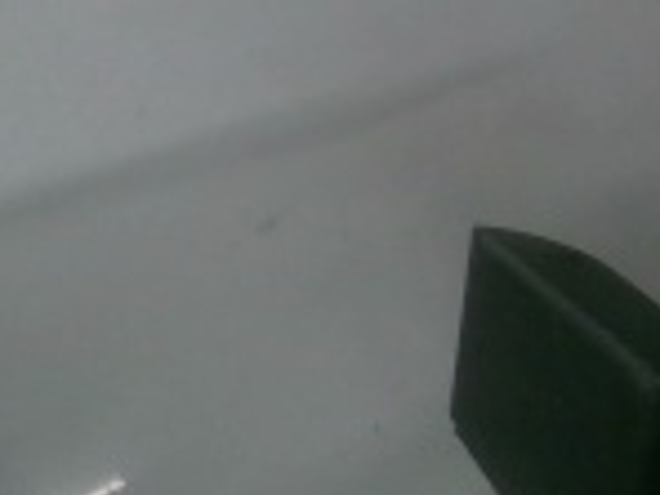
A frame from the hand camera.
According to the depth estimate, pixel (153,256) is 0.17 meters from the camera.
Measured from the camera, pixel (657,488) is 0.07 meters away.
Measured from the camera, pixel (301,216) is 0.19 meters away.
